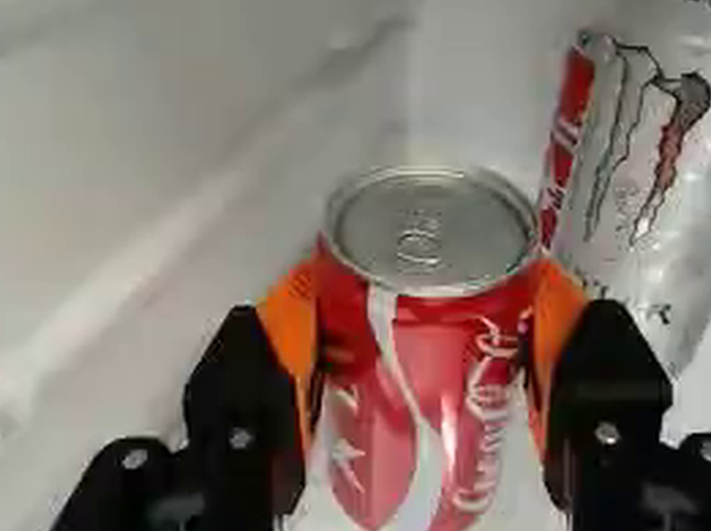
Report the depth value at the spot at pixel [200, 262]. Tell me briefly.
The depth is 20.9 centimeters.
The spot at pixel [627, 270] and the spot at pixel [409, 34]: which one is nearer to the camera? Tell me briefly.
That would be the spot at pixel [627, 270].
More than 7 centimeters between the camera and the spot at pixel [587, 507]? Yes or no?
yes
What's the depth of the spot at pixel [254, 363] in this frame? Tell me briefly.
Approximately 14.3 centimeters.
